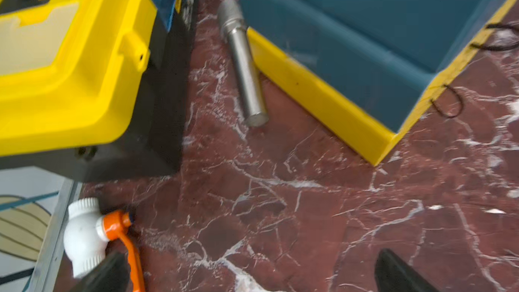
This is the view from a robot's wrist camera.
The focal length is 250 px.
<question>What is the two-direction offset between the gripper axis and the yellow toolbox near <53, 41> in mm?</question>
<answer>Left: 156 mm, up: 48 mm</answer>
<question>In the direction the gripper is pointing, how far off is the yellow toolbox near <53, 41> in mm?</question>
<answer>142 mm</answer>
<question>Is the gap between the fingertips and the grey metal cylinder near <243, 64> smaller than 510 mm?</question>
<answer>Yes</answer>
